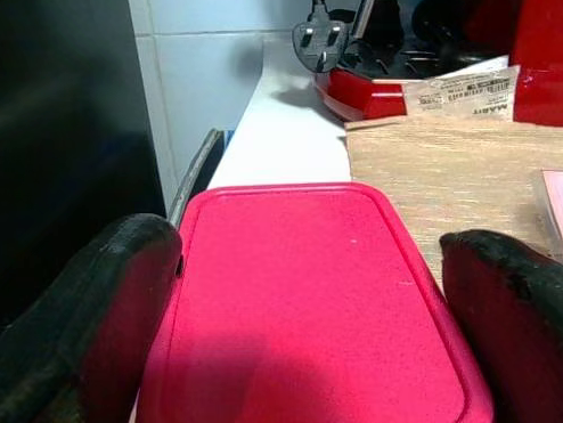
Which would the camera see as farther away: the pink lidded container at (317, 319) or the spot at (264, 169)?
the spot at (264, 169)
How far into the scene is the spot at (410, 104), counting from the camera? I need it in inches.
12.4in
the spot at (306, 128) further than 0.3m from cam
yep
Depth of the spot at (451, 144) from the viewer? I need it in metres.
0.299m
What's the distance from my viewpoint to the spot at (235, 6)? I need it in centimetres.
49.7cm
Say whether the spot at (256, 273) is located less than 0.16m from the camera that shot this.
yep
